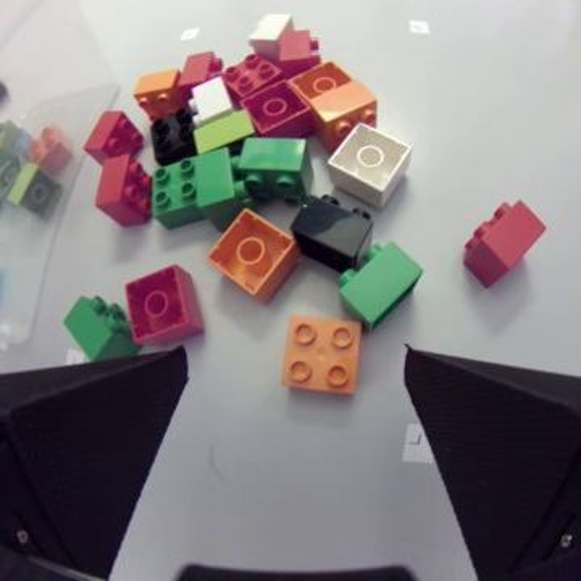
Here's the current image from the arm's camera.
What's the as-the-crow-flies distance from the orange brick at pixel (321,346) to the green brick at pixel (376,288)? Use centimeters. roughly 3.4 cm
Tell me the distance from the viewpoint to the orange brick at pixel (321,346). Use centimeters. roughly 15.3 cm
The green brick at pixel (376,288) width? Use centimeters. roughly 2.0 cm
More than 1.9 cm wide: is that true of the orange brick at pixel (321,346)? yes
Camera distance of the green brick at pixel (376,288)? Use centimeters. roughly 14.4 cm
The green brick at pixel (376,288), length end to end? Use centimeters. roughly 3.3 cm
